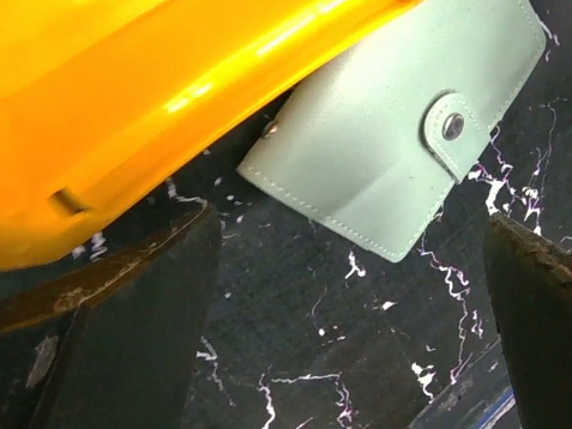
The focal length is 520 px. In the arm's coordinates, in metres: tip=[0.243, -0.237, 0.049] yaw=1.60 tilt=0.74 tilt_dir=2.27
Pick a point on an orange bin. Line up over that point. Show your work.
Orange bin: at (97, 5)
Where the gripper would land: (319, 199)
Offset right in the picture: about -0.049 m
Offset up in the picture: about 0.061 m
Picture right, in the arm's axes = (cos(yaw), sin(yaw)) = (cos(1.60), sin(1.60)) = (-0.029, 1.000)
Picture up, in the arm's axes = (-sin(yaw), cos(yaw)) = (-1.000, -0.029)
Move = offset right * picture right + offset up * picture up = -0.049 * (-0.029, 1.000) + 0.061 * (-1.000, -0.029) = (-0.060, -0.051) m
Goal = tip + move = (0.243, -0.237) + (-0.060, -0.051) = (0.183, -0.288) m
Length of the move = sqrt((-0.060)^2 + (-0.051)^2) = 0.079 m
Lined up already (within 0.02 m)? 0.079 >= 0.02, so no
